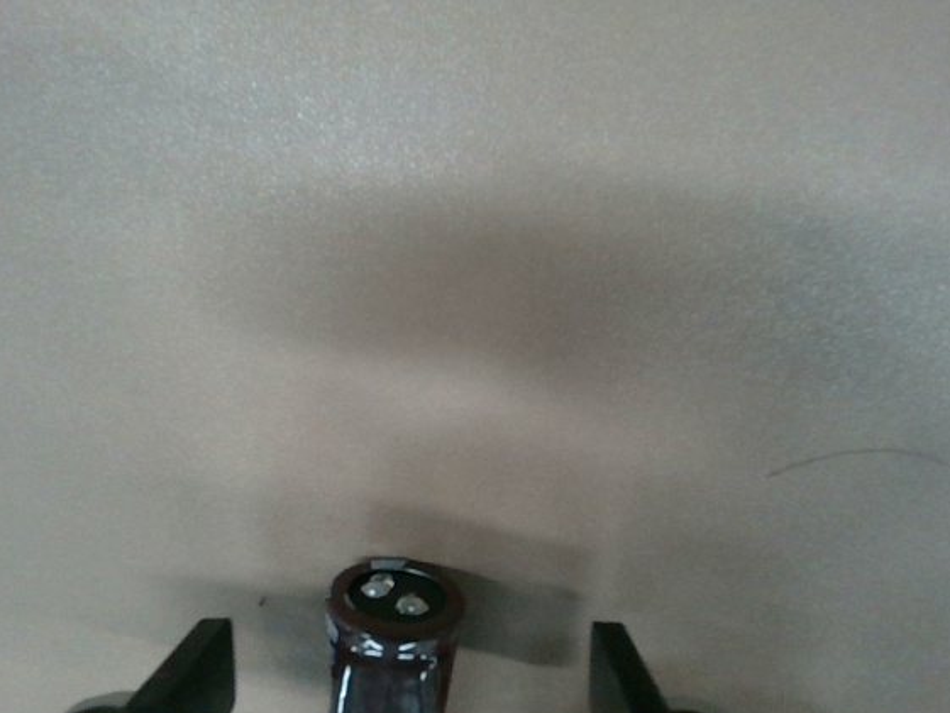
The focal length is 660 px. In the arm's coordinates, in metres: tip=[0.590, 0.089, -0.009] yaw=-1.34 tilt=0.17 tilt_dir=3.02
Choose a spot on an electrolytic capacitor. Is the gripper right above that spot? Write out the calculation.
Electrolytic capacitor: at (397, 610)
Going straight down, the gripper lands at: (411, 661)
Offset right in the image ≈ 0.000 m
Offset up in the image ≈ 0.028 m
Image right, in the arm's axes = (cos(yaw), sin(yaw)) = (cos(-1.34), sin(-1.34)) = (0.229, -0.973)
Image up, in the arm's axes = (-sin(yaw), cos(yaw)) = (0.973, 0.229)
Move = offset right * image right + offset up * image up = 0.000 * (0.229, -0.973) + 0.028 * (0.973, 0.229) = (0.027, 0.006) m
Goal = tip + move = (0.590, 0.089) + (0.027, 0.006) = (0.617, 0.095) m
Length of the move = sqrt(0.027^2 + 0.006^2) = 0.028 m
Lined up (within 0.02 m)? 0.028 >= 0.02, so no
